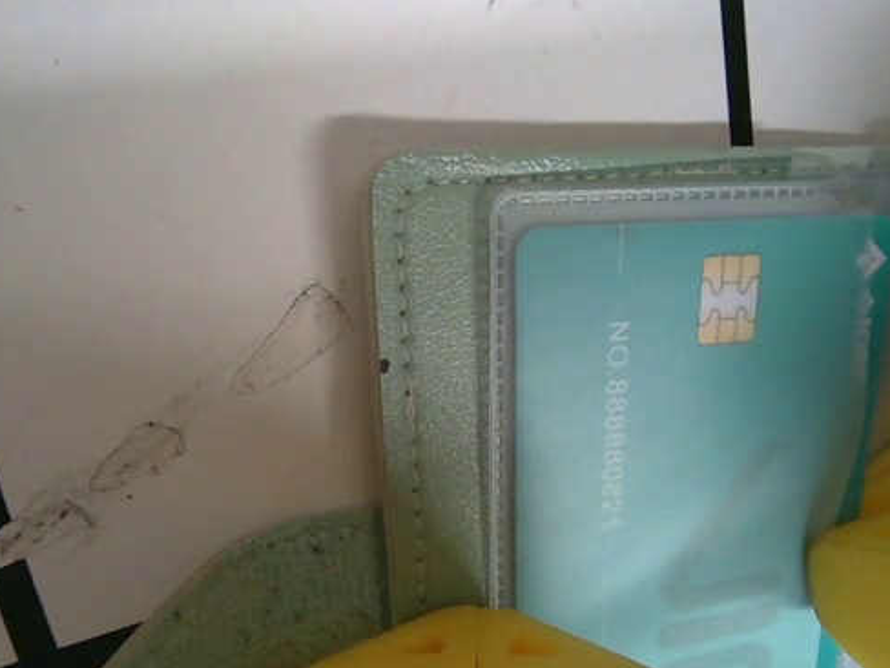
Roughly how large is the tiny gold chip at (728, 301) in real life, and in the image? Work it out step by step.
True size ≈ 1.1 cm
Edges: (726, 341), (731, 256)
Size in the image = sqrt((731 - 726)^2 + (341 - 256)^2) = 85 px
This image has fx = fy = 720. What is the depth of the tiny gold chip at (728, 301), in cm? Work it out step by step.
Distance = focal length * true size / size in the image = 720 * 1.1 / 85 = 9.3 cm
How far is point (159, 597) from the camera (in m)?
0.081
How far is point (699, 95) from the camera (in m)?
0.095
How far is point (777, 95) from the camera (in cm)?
9.9
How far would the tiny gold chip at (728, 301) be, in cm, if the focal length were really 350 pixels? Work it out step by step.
Distance = focal length * true size / size in the image = 350 * 1.1 / 85 = 4.5 cm
